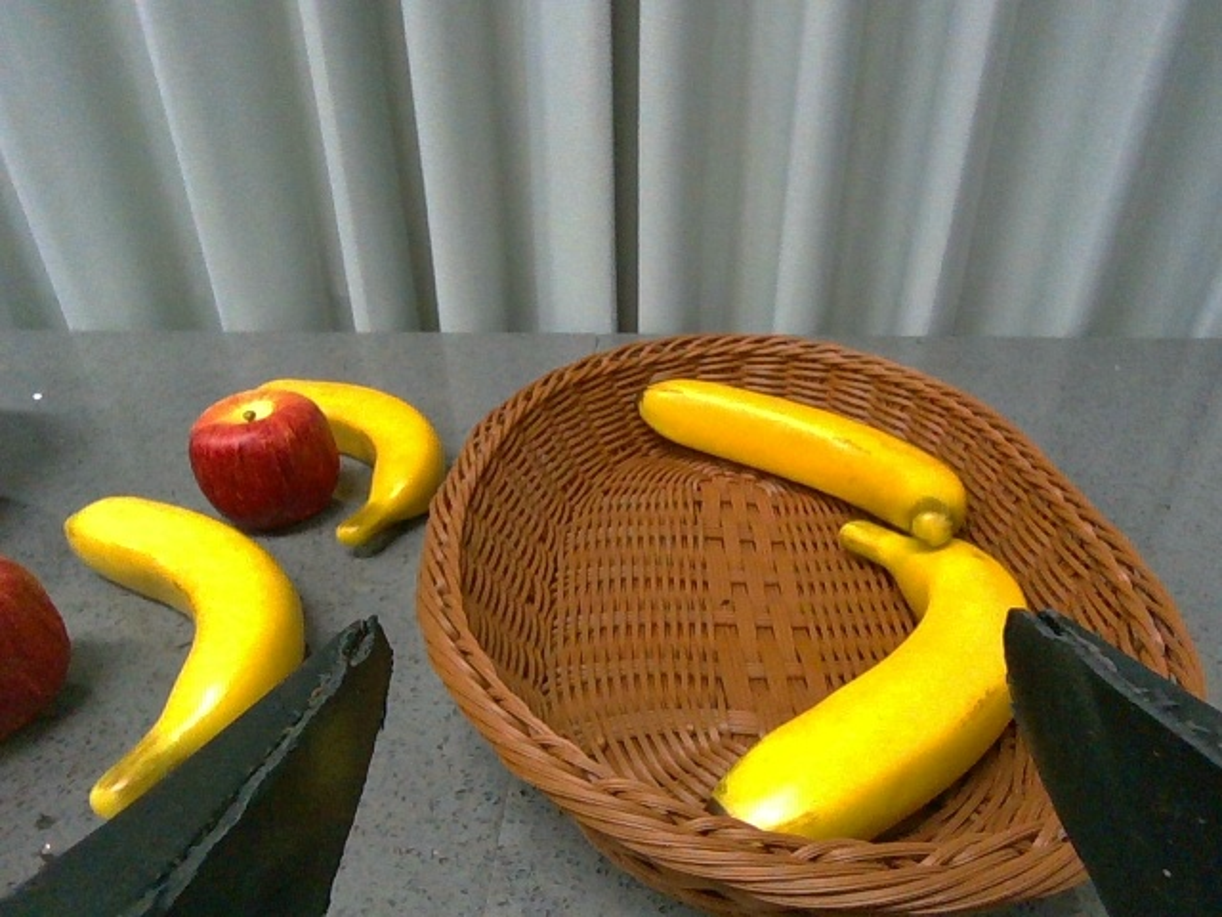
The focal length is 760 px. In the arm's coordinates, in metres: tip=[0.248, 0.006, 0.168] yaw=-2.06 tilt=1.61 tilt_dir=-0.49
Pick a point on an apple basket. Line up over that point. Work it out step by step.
Apple basket: at (638, 600)
Spot straight below the gripper: below the image
Gap right in the image ≈ -0.001 m
Gap up in the image ≈ 0.189 m
Image right, in the arm's axes = (cos(yaw), sin(yaw)) = (cos(-2.06), sin(-2.06)) = (-0.470, -0.883)
Image up, in the arm's axes = (-sin(yaw), cos(yaw)) = (0.883, -0.470)
Move = gap right * image right + gap up * image up = -0.001 * (-0.470, -0.883) + 0.189 * (0.883, -0.470) = (0.167, -0.088) m
Goal = tip + move = (0.248, 0.006) + (0.167, -0.088) = (0.415, -0.082) m
Distance to move = sqrt(0.167^2 + (-0.088)^2) = 0.189 m
Lined up before moving (within 0.02 m)? 0.189 >= 0.02, so no
